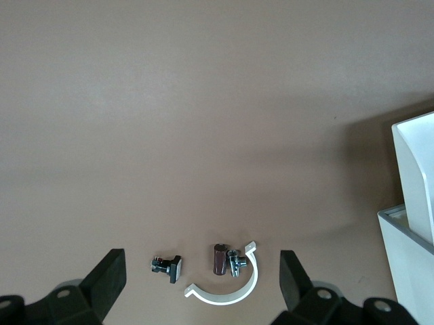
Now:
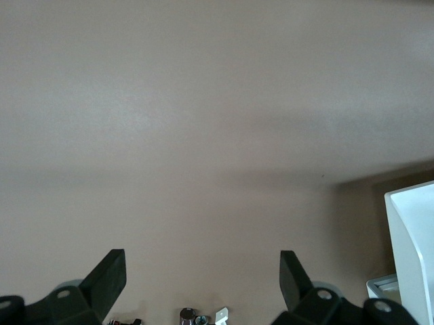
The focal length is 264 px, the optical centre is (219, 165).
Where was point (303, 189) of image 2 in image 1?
[318, 131]
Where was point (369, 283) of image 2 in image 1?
[380, 213]
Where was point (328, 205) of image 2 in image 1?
[341, 144]
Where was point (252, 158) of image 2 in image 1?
[271, 105]
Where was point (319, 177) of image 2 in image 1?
[331, 118]
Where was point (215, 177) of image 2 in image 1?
[239, 125]
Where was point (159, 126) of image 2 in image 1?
[186, 81]
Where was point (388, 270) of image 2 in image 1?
[398, 201]
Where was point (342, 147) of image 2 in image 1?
[352, 89]
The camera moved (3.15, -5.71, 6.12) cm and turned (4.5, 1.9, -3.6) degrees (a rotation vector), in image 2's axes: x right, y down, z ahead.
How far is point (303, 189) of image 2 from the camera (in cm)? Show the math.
Same point in image 1: (318, 131)
Lens distortion: small
With the camera's turn undone = (318, 131) rotated by (-4.5, -1.9, 3.6) degrees = (309, 158)
Parallax in y = 158 − 189 = -31 px
Pixels from centre = 158 − 165 = -7 px
Depth = (focal length × move down − pixels from centre × move ahead) / parallax = (264 × (-5.71) − (-7) × 6.12) / (-31) = (-1507.44 − (-42.84)) / (-31) = -1464.6 / (-31) = 47.2 cm
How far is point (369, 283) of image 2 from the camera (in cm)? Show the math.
Same point in image 1: (380, 213)
Lens distortion: small
With the camera's turn undone = (380, 213) rotated by (-4.5, -1.9, 3.6) degrees = (367, 243)
Parallax in y = 243 − 283 = -40 px
Pixels from centre = 243 − 165 = 78 px
Depth = (focal length × move down − pixels from centre × move ahead) / parallax = (264 × (-5.71) − 78 × 6.12) / (-40) = (-1507.44 − 477.36) / (-40) = -1984.8 / (-40) = 49.6 cm
